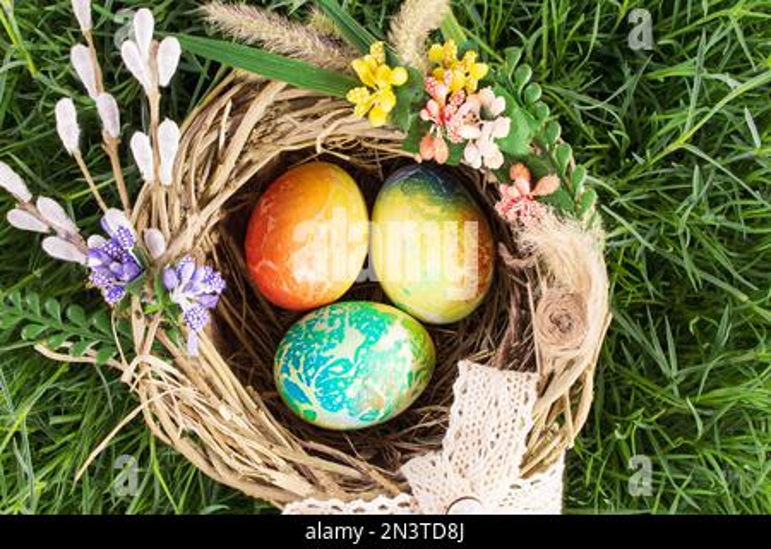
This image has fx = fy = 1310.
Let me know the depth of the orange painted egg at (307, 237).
0.470 meters.
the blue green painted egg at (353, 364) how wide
0.045 meters.
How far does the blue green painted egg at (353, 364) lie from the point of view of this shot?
0.465 meters.
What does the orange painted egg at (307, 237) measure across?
0.043 meters.
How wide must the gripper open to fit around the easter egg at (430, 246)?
0.044 meters.
